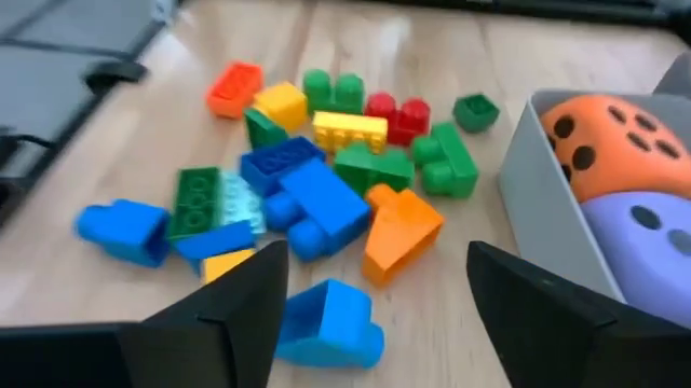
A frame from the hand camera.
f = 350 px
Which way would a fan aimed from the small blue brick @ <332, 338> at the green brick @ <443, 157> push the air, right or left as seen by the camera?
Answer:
right
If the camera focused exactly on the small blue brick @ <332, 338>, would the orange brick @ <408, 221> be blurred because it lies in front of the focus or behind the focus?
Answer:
behind the focus
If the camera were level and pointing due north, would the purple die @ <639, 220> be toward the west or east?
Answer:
east
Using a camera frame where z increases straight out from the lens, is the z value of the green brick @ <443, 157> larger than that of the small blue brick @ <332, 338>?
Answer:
yes
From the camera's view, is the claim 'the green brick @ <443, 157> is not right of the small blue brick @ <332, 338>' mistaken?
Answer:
yes
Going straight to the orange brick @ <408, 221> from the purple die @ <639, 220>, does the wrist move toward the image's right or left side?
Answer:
left
